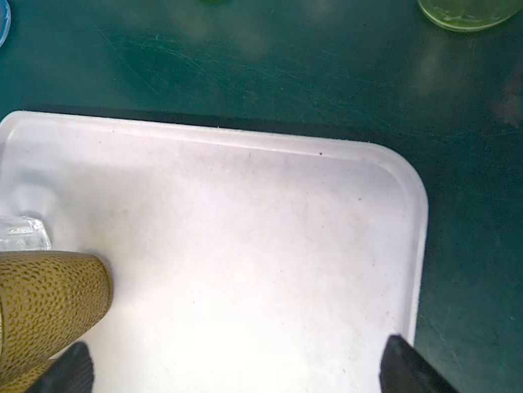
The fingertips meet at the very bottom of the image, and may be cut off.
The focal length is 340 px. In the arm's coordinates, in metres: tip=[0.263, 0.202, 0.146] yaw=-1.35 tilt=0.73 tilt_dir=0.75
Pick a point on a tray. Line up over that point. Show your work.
Tray: at (257, 237)
Spot straight below the gripper: (310, 279)
Gap right in the image ≈ -0.035 m
Gap up in the image ≈ 0.024 m
Image right, in the arm's axes = (cos(yaw), sin(yaw)) = (cos(-1.35), sin(-1.35)) = (0.219, -0.976)
Image up, in the arm's axes = (-sin(yaw), cos(yaw)) = (0.976, 0.219)
Move = gap right × image right + gap up × image up = -0.035 × (0.219, -0.976) + 0.024 × (0.976, 0.219) = (0.016, 0.039) m
Goal = tip + move = (0.263, 0.202) + (0.016, 0.039) = (0.279, 0.241) m
Distance to move = √(0.016² + 0.039²) = 0.042 m
Lined up before moving (within 0.02 m)? 0.042 ≥ 0.02, so no
